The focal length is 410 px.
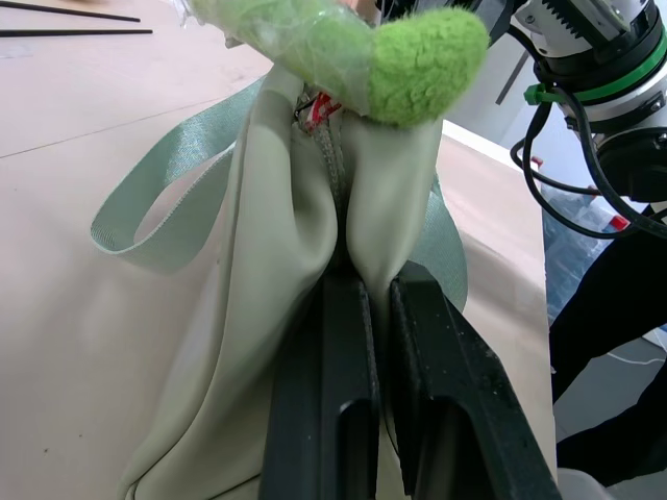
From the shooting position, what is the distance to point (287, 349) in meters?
0.061

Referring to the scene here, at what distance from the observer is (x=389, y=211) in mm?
76

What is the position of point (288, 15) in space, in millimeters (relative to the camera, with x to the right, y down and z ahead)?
(-8, -38, 65)

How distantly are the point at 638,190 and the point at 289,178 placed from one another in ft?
0.970

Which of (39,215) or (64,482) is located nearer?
(64,482)

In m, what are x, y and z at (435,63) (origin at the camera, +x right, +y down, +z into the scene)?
(0.015, -0.028, 0.062)

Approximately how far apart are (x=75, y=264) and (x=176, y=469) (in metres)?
0.176

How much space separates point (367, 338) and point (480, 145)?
2.389 feet

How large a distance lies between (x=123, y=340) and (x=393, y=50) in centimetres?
18.2

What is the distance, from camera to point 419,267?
0.079m

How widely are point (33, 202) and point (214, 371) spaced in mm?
231

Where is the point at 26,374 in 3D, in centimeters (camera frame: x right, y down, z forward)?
(-12.8, 5.1, 16.3)

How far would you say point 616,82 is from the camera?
0.237 m

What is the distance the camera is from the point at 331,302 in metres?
0.067

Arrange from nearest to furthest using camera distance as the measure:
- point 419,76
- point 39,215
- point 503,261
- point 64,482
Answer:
point 419,76 < point 64,482 < point 39,215 < point 503,261

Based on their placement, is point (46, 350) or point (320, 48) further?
point (46, 350)

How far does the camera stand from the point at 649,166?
0.262 meters

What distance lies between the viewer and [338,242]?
79 mm

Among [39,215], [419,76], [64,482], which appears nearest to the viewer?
[419,76]

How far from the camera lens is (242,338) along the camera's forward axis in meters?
0.068

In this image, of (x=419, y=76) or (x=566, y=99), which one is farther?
(x=566, y=99)

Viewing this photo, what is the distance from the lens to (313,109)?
8.1 centimetres
